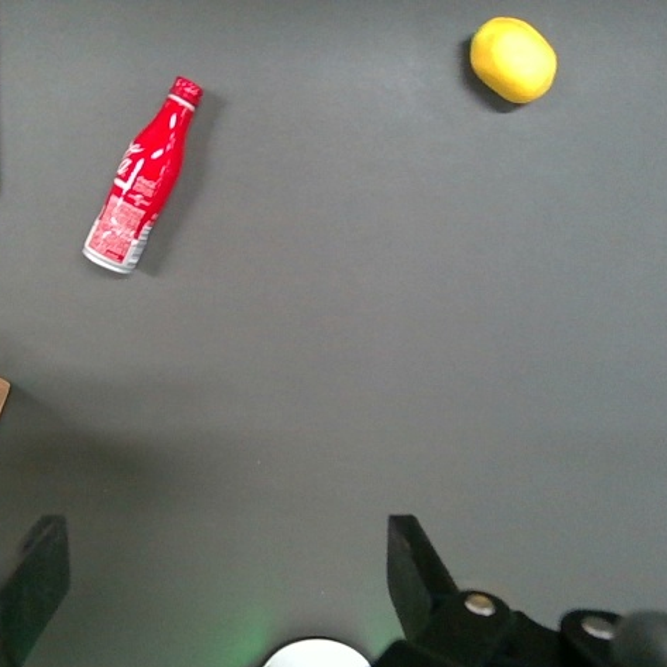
Query: 3 centimetres: is the bottle wider than that?
[A] No
[B] Yes
Result: B
Query: Checking: how far is the bottle from my camera right now?
[A] 91.8 centimetres
[B] 49.7 centimetres
[C] 26.9 centimetres
Result: B
